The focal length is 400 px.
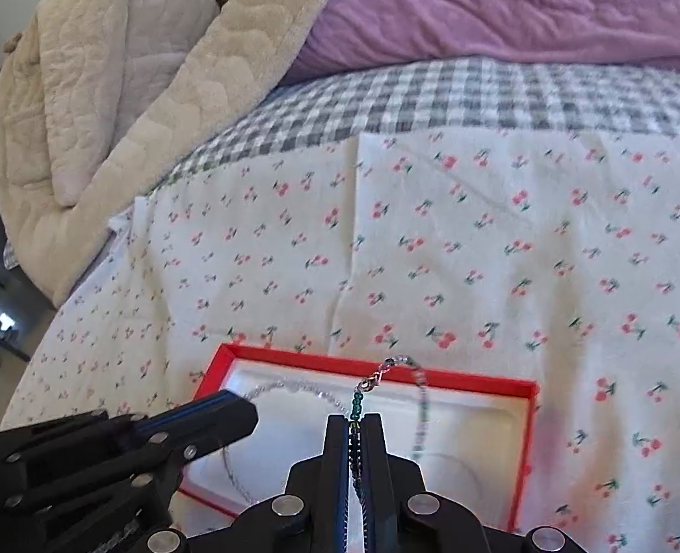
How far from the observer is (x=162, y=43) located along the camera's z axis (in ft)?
2.138

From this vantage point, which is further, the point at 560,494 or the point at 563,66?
the point at 563,66

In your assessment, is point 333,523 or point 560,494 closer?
point 333,523

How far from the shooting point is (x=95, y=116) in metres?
0.574

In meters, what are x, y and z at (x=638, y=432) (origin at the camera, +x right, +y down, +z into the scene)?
(0.159, 0.078, 0.157)

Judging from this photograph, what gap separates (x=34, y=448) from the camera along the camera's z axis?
119 mm

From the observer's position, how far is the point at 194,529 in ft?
0.673

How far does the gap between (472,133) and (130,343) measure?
365mm

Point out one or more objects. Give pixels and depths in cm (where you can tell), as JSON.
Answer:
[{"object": "beaded bracelet", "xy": [422, 394]}, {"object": "red box", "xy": [483, 431], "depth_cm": 16.5}, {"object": "silver bracelet", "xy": [289, 386]}, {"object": "beige blanket", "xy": [146, 43], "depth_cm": 62.5}]

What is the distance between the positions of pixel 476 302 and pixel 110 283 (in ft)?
1.501

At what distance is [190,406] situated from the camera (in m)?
0.156

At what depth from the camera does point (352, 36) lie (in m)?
0.483

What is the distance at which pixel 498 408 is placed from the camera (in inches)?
6.55

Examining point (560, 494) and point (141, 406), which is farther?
point (141, 406)

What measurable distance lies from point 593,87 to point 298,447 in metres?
0.424

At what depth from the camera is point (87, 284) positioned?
1.534 ft

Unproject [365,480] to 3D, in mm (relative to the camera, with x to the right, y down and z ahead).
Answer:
(6, 47, 85)

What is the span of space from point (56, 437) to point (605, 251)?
1.075 feet
